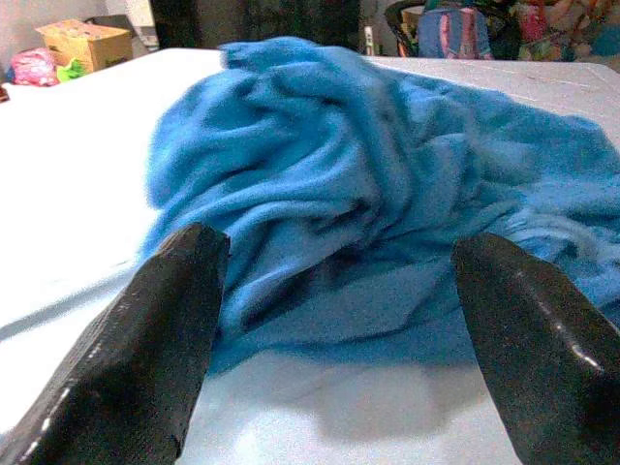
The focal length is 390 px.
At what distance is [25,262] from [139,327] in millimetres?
200

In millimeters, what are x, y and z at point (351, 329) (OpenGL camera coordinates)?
(15, -37, -140)

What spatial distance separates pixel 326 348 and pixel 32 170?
294mm

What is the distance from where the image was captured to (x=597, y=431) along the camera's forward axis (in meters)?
0.057

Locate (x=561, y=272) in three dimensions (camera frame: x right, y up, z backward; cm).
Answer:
(4.8, -0.9, -7.4)

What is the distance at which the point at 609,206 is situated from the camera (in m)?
0.191

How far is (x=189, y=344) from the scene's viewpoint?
7.4cm

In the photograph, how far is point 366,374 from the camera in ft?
0.477

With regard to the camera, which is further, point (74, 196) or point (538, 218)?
point (74, 196)

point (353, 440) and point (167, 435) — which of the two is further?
point (353, 440)

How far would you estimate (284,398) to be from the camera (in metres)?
0.140

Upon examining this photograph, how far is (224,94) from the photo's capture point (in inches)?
6.15

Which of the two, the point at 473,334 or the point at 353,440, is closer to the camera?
the point at 473,334

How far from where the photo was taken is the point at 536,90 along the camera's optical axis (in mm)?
468

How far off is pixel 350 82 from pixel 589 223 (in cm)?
14.2

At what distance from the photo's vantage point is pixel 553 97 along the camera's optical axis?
44.4 centimetres

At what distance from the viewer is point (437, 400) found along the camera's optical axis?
13.8 centimetres

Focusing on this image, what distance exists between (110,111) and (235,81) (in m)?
0.345

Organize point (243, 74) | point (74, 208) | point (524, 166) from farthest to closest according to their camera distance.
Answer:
point (74, 208) → point (524, 166) → point (243, 74)

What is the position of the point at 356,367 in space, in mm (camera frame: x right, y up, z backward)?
(17, -53, -147)

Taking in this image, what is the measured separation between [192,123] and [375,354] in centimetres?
11.8

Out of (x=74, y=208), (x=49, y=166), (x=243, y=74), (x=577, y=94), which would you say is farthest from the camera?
(x=577, y=94)
